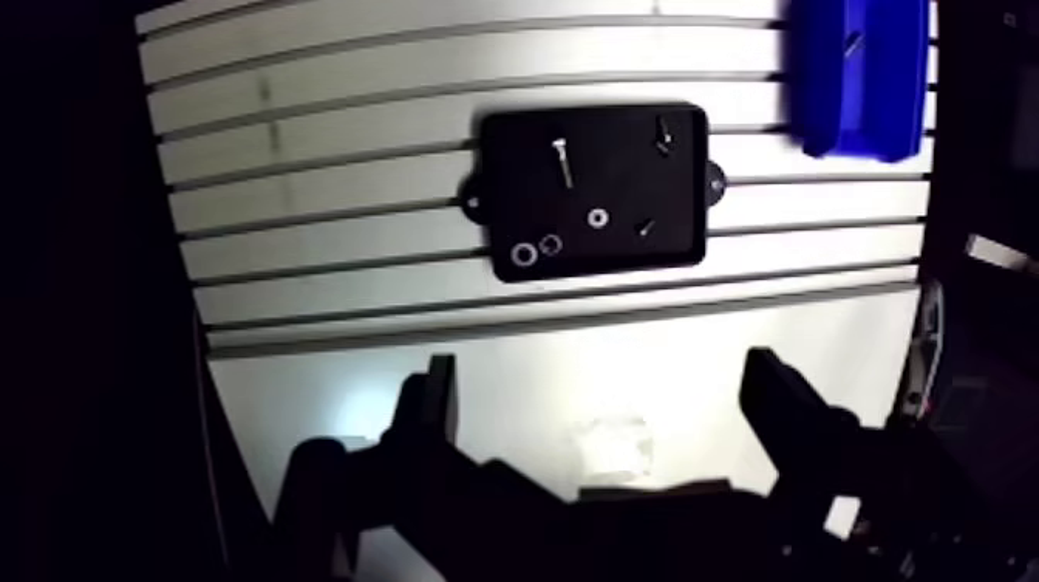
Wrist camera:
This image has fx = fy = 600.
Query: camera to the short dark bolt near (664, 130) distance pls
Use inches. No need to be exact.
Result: The depth is 19 in.
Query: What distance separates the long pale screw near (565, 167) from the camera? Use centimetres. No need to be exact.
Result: It's 50 cm away.
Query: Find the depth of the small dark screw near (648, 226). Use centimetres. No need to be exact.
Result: Estimated at 53 cm.
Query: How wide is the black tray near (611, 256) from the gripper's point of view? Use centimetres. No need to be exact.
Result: 15 cm
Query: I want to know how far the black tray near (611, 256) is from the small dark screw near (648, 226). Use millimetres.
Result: That's roughly 44 mm.
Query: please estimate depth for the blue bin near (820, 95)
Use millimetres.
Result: The camera is 449 mm from the blue bin near (820, 95).
